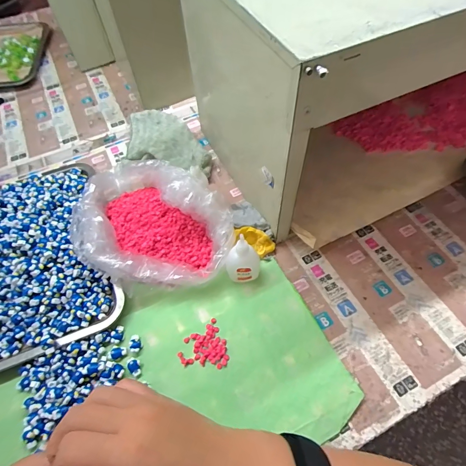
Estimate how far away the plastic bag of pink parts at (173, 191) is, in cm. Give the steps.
Opposite edges: (70, 223), (233, 223)
Actual span ≈ 23.2 cm
Apparent span = 233 - 70 = 163 px
Focal length ≈ 320 px
Depth = focal length * actual span / apparent span = 320 * 23.2 / 163 = 45.5 cm
